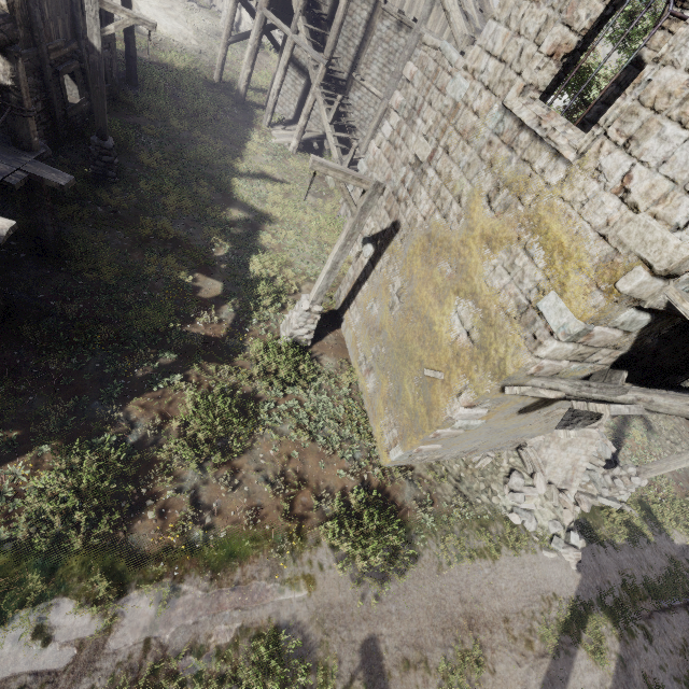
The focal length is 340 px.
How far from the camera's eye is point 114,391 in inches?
294

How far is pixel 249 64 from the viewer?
18.5m

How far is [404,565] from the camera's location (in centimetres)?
718

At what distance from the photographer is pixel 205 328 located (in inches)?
376

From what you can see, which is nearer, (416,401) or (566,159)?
(566,159)

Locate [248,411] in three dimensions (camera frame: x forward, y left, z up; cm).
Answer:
(824, 231, -161)

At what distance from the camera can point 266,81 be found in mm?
23469

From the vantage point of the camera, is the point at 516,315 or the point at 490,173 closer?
the point at 516,315

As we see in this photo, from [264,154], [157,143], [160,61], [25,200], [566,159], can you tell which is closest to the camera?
[566,159]

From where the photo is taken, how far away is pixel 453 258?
6906mm

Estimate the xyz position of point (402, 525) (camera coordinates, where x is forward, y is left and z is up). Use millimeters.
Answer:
(7500, -1254, -3949)

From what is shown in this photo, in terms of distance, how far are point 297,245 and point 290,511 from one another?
9.83 meters

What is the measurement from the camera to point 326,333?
426 inches

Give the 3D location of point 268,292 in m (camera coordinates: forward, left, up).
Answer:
(10.93, 2.41, 1.66)

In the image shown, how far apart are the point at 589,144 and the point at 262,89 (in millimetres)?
24443

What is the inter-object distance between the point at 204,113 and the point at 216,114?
1359 millimetres

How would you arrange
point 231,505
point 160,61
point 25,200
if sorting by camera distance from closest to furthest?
point 231,505, point 25,200, point 160,61

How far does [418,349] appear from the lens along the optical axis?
301 inches

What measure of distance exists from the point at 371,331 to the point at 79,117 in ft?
43.5

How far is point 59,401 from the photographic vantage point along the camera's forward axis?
22.8 feet

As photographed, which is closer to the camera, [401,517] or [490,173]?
[490,173]

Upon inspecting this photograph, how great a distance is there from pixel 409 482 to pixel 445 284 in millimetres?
4888

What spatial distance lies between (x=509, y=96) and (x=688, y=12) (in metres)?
4.72
